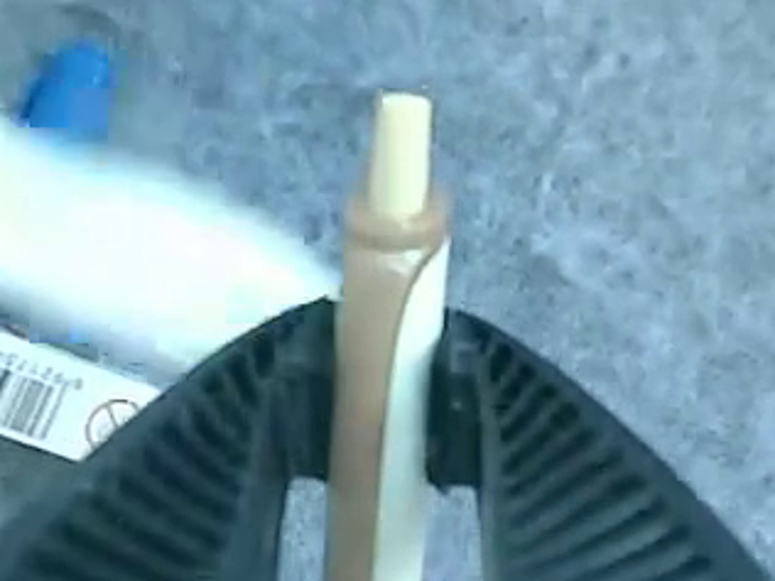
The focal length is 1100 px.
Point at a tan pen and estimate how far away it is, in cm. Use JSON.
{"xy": [391, 253], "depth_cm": 11.8}
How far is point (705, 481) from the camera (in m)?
0.20
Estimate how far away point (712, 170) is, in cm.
21.4
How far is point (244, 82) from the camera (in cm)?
21.2
